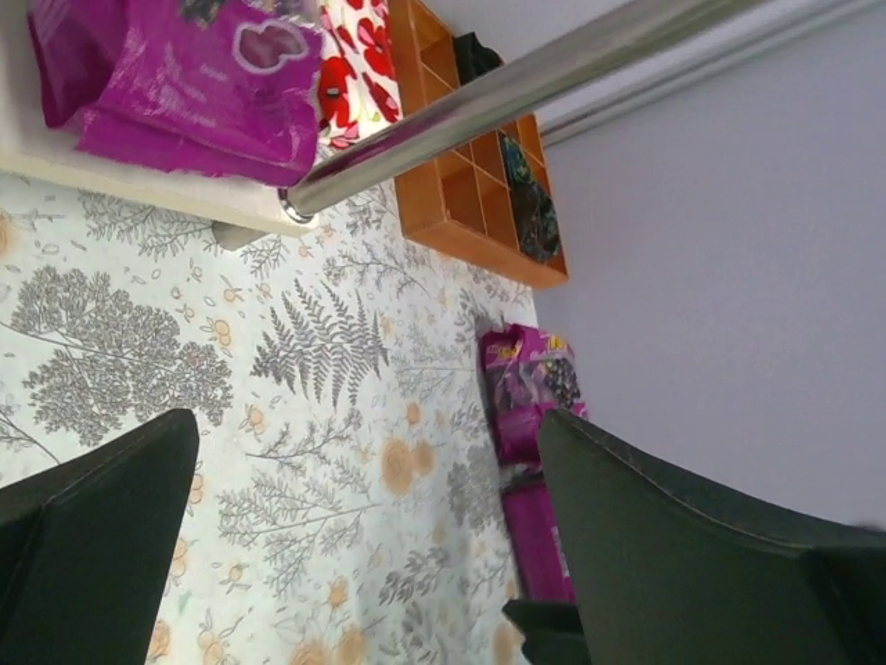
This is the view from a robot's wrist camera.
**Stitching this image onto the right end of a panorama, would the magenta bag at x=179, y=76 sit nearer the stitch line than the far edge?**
yes

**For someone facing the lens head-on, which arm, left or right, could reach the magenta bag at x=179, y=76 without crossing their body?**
right

